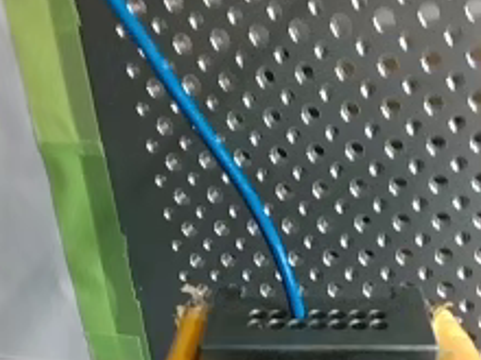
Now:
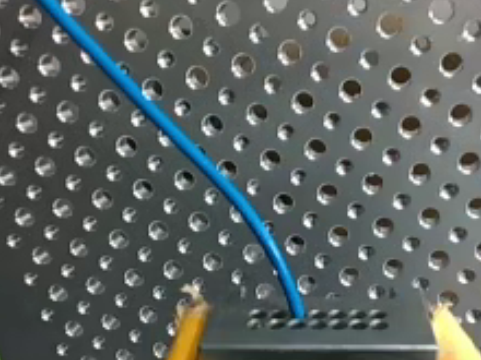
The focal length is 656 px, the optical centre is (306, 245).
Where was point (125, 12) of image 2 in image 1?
[305, 89]
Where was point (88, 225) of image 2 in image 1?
[238, 244]
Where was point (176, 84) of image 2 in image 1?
[334, 150]
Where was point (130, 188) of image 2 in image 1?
[279, 222]
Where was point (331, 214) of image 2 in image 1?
[441, 271]
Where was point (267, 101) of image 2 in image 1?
[407, 176]
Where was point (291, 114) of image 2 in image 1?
[425, 189]
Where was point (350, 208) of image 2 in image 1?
[459, 269]
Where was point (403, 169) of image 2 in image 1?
out of view
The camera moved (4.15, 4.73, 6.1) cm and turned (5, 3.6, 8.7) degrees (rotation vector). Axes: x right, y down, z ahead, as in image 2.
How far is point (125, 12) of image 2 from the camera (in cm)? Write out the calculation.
Same point in image 1: (305, 89)
Lens distortion: small
With the camera's turn undone = (305, 89) rotated by (-5, -3.6, -8.7) degrees = (245, 153)
Disparity in y = 153 - 12 = 141 px
Pixels from centre = 153 - 245 = -92 px
Depth = (focal length · move down - pixels from centre · move ahead) / disparity = (656 · 4.73 - (-92) · 6.1) / 141 = (3102.88 - (-561.2)) / 141 = 3664.08 / 141 = 26.0 cm
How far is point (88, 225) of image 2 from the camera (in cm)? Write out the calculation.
Same point in image 1: (238, 244)
Lens distortion: small
With the camera's turn undone = (238, 244) rotated by (-5, -3.6, -8.7) degrees = (201, 315)
Disparity in x = 201 - 88 = 113 px
Pixels from centre = 201 - 306 = -105 px
Depth = (focal length · move right - pixels from centre · move ahead) / disparity = (656 · 4.15 - (-105) · 6.1) / 113 = (2722.4 - (-640.5)) / 113 = 3362.9 / 113 = 29.8 cm
